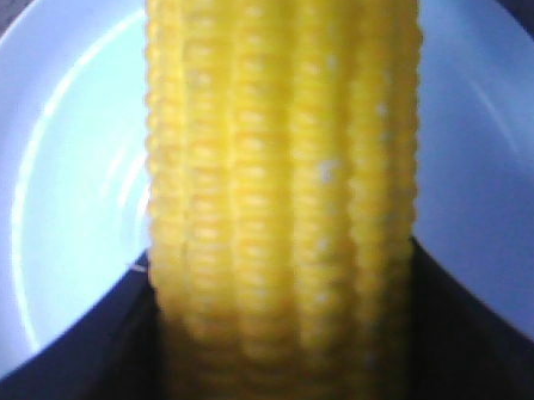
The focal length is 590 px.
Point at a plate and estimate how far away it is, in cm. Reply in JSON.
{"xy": [24, 213], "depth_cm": 18.6}
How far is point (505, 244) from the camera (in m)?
0.16
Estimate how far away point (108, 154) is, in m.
0.18
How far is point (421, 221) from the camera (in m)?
0.16
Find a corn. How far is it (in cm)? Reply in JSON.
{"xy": [282, 153], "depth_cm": 8.2}
